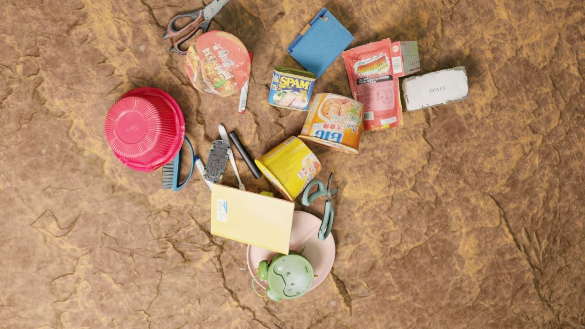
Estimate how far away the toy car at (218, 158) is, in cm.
100.2
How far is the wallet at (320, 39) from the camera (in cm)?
99.3
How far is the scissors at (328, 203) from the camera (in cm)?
101.5
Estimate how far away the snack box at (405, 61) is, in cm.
98.0
